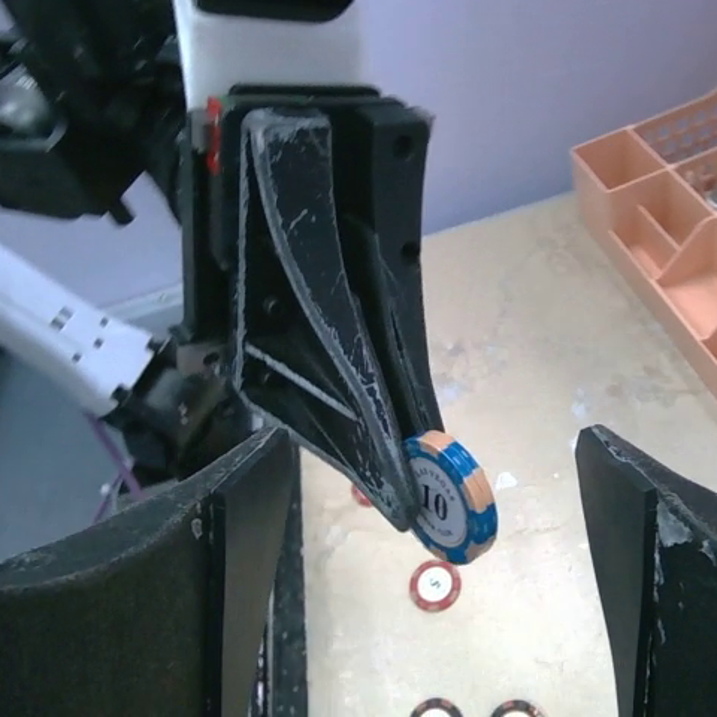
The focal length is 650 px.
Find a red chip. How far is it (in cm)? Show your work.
Position in the image: (435, 578)
Edge pixels: (410, 586), (460, 586)
Apparent size = 460 - 410 = 50 px
Actual size ≈ 3.9 cm
Depth = focal length · actual size / apparent size = 650 · 3.9 / 50 = 50.7 cm
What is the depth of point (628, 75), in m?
0.697
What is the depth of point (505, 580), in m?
0.488
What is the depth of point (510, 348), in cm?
62.5
